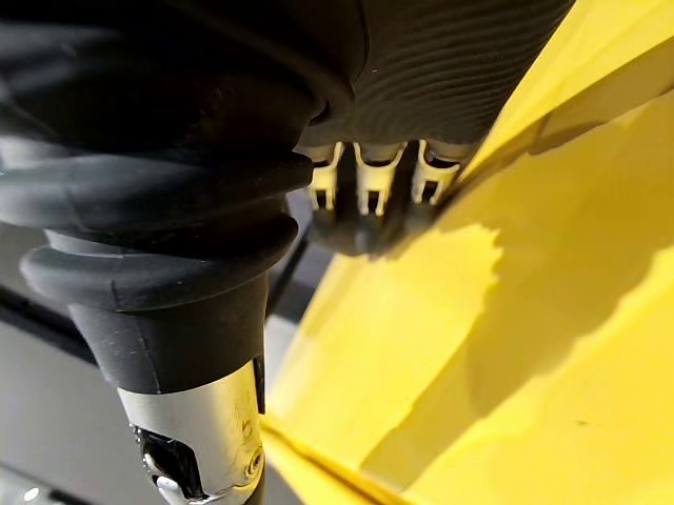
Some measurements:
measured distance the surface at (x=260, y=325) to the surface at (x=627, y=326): 4.0 in
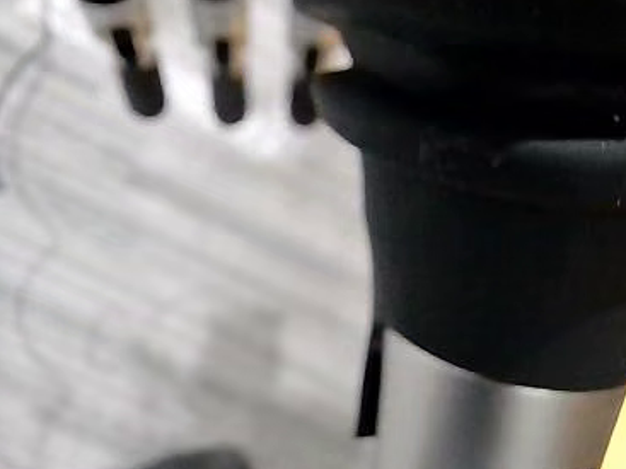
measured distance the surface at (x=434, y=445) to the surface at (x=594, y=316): 1.3 in
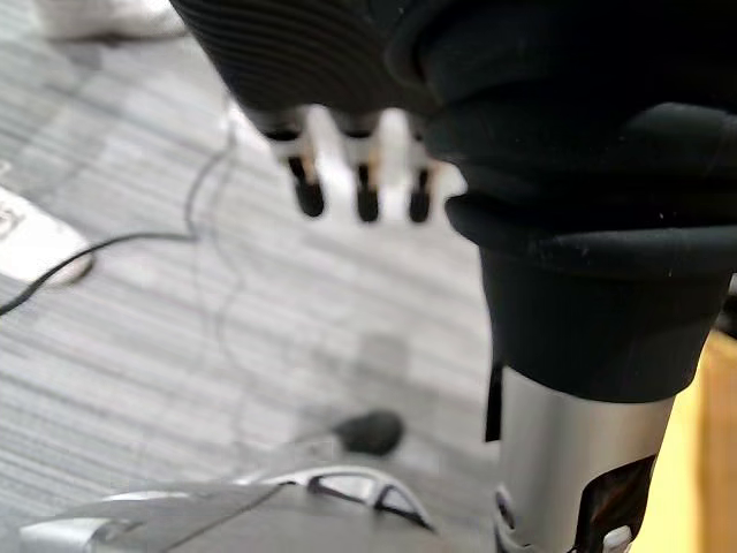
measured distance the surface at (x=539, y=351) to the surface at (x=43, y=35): 35.4 in
